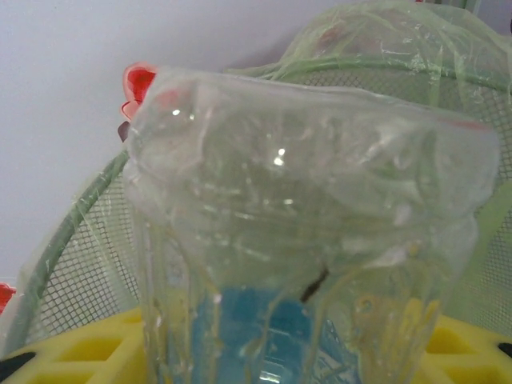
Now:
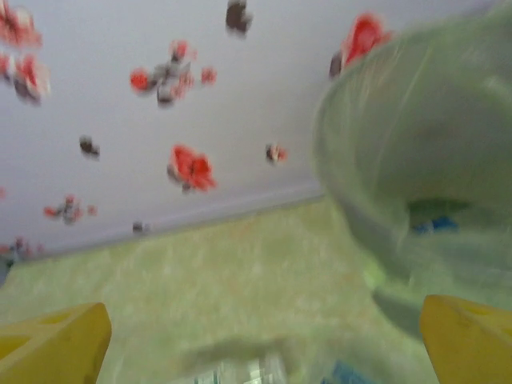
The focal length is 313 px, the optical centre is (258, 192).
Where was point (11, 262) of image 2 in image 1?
out of view
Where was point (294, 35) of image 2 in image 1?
[36, 113]
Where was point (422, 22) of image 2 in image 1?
[226, 63]
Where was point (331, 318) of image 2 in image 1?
out of view
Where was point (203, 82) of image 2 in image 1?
out of view
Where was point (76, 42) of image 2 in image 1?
out of view
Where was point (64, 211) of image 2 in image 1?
out of view
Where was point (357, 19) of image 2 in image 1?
[127, 75]
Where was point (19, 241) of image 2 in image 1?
out of view
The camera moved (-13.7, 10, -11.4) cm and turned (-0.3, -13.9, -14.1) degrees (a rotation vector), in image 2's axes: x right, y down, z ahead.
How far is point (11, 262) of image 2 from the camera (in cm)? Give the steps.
Match in image 1: out of view, so can't triangulate
Depth: about 79.3 cm
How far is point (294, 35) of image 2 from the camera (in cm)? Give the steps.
Match in image 1: (36, 113)
Lens distortion: small
With the camera's turn undone = (36, 113) rotated by (0.3, 13.9, 14.1) degrees = (156, 83)
Parallax in x = 156 - 294 = -138 px
Pixels from centre = 156 - 258 = -102 px
Depth = (focal length * move right - pixels from centre * move ahead) / parallax = (313 * (-13.7) - (-102) * (-11.4)) / (-138) = (-4288.1 - 1162.8) / (-138) = -5450.9 / (-138) = 39.5 cm
